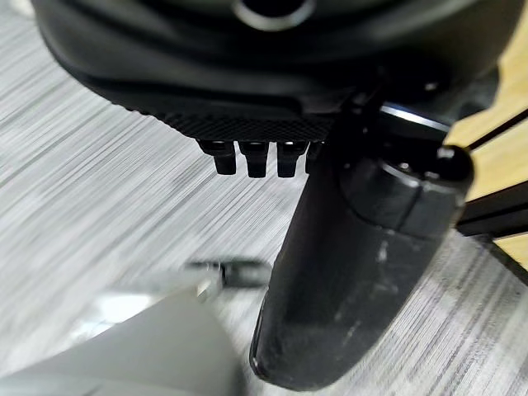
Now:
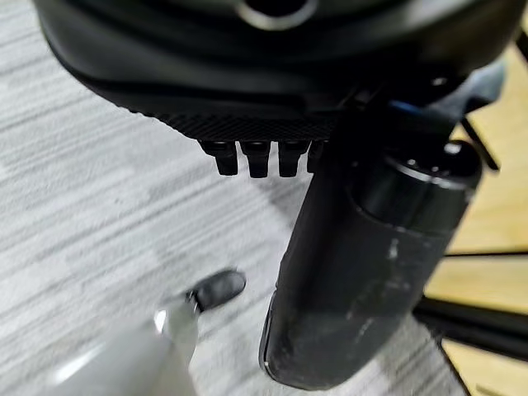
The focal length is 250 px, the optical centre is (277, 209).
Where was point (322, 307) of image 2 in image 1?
on the gripper
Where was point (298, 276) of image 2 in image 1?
on the gripper
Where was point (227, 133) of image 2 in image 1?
on the gripper
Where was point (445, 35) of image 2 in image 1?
on the gripper
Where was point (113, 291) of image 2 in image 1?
[157, 279]
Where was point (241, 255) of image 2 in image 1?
[267, 215]
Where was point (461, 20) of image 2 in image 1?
on the gripper
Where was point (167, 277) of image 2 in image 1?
[203, 254]
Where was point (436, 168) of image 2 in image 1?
on the gripper
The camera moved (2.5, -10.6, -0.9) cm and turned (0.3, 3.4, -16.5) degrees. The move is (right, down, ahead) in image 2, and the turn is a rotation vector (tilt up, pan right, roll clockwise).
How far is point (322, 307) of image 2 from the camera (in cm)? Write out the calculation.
In image 1: it moves with the camera, so can't triangulate
Estimated depth ≈ 6.4 cm
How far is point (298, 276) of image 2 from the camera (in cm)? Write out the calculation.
In image 1: it moves with the camera, so can't triangulate
Estimated depth ≈ 6.5 cm
